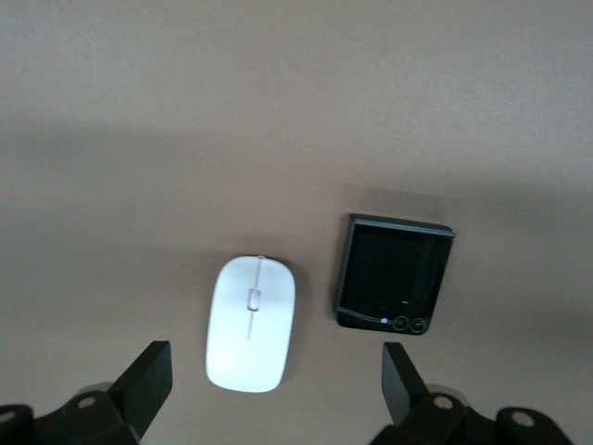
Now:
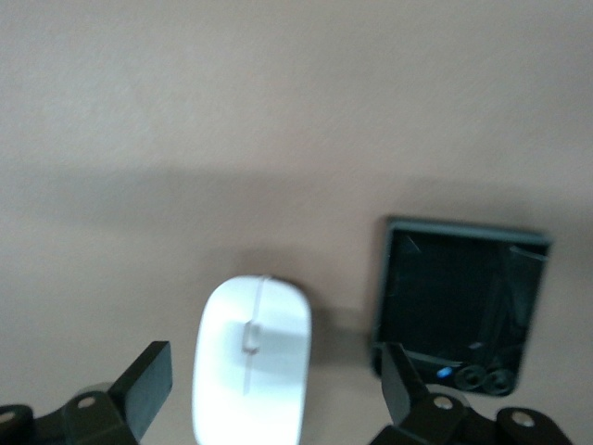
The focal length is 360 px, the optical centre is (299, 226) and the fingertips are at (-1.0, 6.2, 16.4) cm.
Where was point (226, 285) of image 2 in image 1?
[234, 261]
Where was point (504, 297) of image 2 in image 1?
[426, 270]
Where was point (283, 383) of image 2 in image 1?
[276, 332]
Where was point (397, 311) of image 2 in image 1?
[355, 281]
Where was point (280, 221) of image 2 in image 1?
[273, 216]
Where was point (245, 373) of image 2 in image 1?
[248, 325]
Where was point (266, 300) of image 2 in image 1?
[264, 274]
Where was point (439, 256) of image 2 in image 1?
[384, 243]
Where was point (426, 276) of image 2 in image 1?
[375, 257]
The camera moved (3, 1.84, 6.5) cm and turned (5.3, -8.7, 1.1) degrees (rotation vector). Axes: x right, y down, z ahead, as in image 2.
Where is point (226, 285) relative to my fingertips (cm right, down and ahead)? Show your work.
Same point in image 1: (234, 261)
Lens distortion: small
Without the rotation = (234, 261) rotated by (-5.3, 8.7, -1.1) degrees = (290, 295)
Shift in x = 290 − 226 = 64 px
Pixels from centre = 290 − 299 = -9 px
Depth = (focal length × move right − pixels from centre × move ahead) ÷ shift = (360 × 3 − (-9) × 6.5) ÷ 64 = (1080 − (-58.5)) ÷ 64 = 1138.5 ÷ 64 = 17.8 cm
Right of the camera = (x − centre x) × depth ÷ focal length = (226 − 299) × 17.8 ÷ 360 = -3.6 cm
Down from the camera = (y − centre y) × depth ÷ focal length = (285 − 226) × 17.8 ÷ 360 = 2.9 cm
From the fingertips = (right, down, depth) − fingertips = (-3.6, 2.9, 17.8) − (-1.0, 6.2, 16.4) = (-2.6, -3.3, 1.4) cm
Between the fingers? no
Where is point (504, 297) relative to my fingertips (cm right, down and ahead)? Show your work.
Same point in image 1: (426, 270)
Lens distortion: small
Without the rotation = (426, 270) rotated by (-5.3, 8.7, -1.1) degrees = (495, 305)
Shift in x = 495 − 504 = -9 px, too small to triangulate
Depth ≈ 16.2 cm
Right of the camera = (x − centre x) × depth ÷ focal length = (504 − 299) × 16.2 ÷ 360 = 9.2 cm
Down from the camera = (y − centre y) × depth ÷ focal length = (297 − 226) × 16.2 ÷ 360 = 3.2 cm
From the fingertips = (right, down, depth) − fingertips = (9.2, 3.2, 16.2) − (-1.0, 6.2, 16.4) = (10.2, -3.0, -0.2) cm
Between the fingers? no
